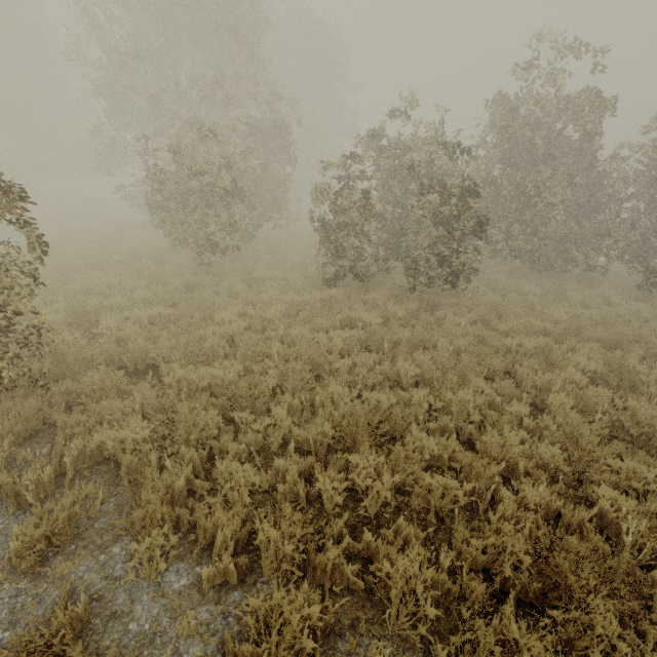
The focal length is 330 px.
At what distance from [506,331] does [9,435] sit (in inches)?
371

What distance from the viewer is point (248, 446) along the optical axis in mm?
4633

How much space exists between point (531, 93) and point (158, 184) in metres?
11.7

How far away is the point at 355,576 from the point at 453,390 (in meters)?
3.53

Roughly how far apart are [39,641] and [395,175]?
10.9m

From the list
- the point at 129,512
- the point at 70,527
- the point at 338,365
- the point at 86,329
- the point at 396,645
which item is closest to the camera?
the point at 396,645

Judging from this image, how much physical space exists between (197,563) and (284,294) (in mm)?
7383

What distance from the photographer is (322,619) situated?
2.66 meters

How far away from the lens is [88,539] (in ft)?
10.9

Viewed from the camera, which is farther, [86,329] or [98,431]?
[86,329]

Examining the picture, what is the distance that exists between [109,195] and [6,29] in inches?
621

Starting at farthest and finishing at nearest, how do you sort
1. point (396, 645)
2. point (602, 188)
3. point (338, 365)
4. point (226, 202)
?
point (602, 188), point (226, 202), point (338, 365), point (396, 645)

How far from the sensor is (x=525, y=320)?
26.1ft

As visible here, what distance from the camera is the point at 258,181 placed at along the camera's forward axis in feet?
48.3

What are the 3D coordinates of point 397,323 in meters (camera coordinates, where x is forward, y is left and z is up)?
(8.53, -1.80, 0.12)

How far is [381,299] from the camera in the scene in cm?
956

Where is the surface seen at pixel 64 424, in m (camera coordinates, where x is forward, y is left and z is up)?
(4.48, 3.61, -1.31)

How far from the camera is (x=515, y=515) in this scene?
3.84m

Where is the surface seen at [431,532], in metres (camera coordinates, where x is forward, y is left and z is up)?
(3.81, -1.20, -2.37)

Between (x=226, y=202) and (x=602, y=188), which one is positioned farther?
(x=602, y=188)

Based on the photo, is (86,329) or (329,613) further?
(86,329)

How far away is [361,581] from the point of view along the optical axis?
3.09 m

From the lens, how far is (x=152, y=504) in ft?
10.4
